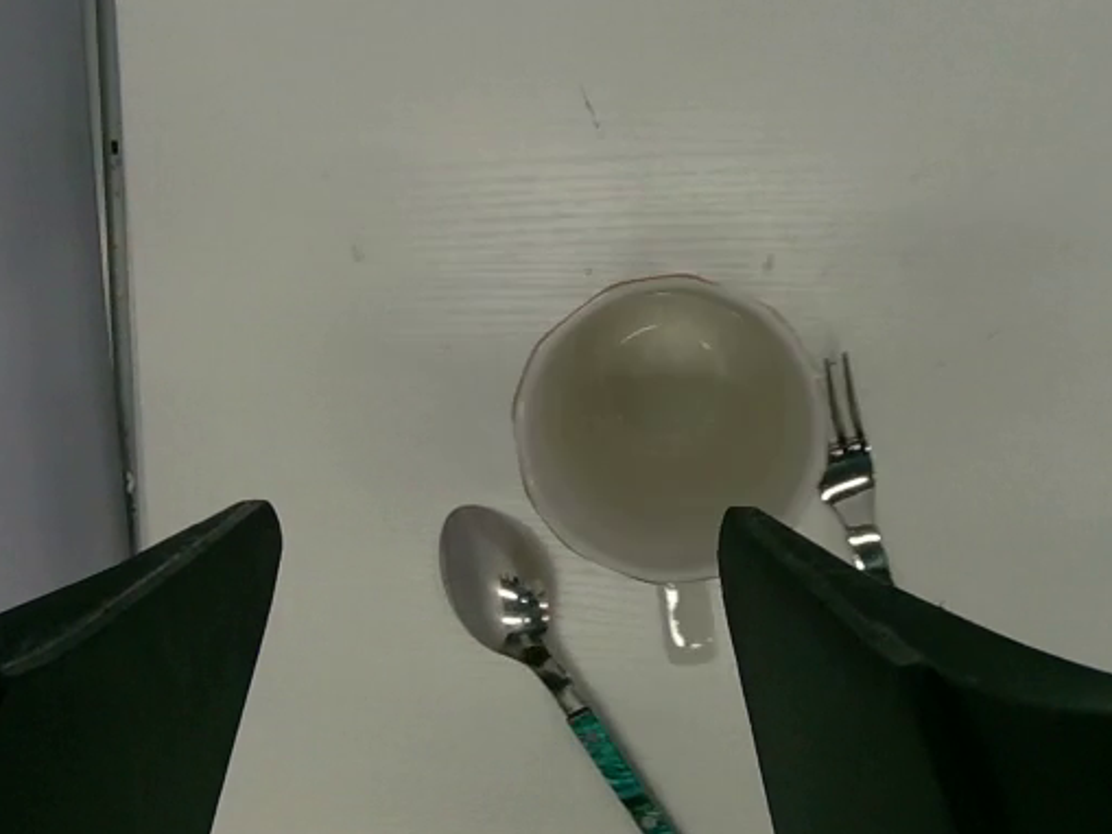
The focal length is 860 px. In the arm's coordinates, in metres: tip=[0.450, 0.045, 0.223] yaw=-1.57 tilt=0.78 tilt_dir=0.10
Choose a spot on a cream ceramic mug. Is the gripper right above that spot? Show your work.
Cream ceramic mug: pixel (667, 422)
Spot straight below the gripper: (543, 452)
Error right in the picture ≈ 0.035 m
Error up in the picture ≈ 0.007 m
Picture right, in the arm's axes = (cos(yaw), sin(yaw)) = (cos(-1.57), sin(-1.57)) = (0.001, -1.000)
Picture up, in the arm's axes = (-sin(yaw), cos(yaw)) = (1.000, 0.001)
Move = error right · picture right + error up · picture up = 0.035 · (0.001, -1.000) + 0.007 · (1.000, 0.001) = (0.007, -0.035) m
Goal = tip + move = (0.450, 0.045) + (0.007, -0.035) = (0.457, 0.010) m
Length of the move = √(0.007² + (-0.035)²) = 0.036 m
Lined up (within 0.02 m)? 0.036 ≥ 0.02, so no
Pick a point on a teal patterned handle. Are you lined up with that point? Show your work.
Teal patterned handle: pixel (625, 778)
Spot straight below the gripper: (543, 452)
Error right in the picture ≈ 0.026 m
Error up in the picture ≈ -0.153 m
Picture right, in the arm's axes = (cos(yaw), sin(yaw)) = (cos(-1.57), sin(-1.57)) = (0.001, -1.000)
Picture up, in the arm's axes = (-sin(yaw), cos(yaw)) = (1.000, 0.001)
Move = error right · picture right + error up · picture up = 0.026 · (0.001, -1.000) + (-0.153) · (1.000, 0.001) = (-0.153, -0.026) m
Goal = tip + move = (0.450, 0.045) + (-0.153, -0.026) = (0.297, 0.019) m
Length of the move = √((-0.153)² + (-0.026)²) = 0.155 m
Lined up (within 0.02 m)? 0.155 ≥ 0.02, so no
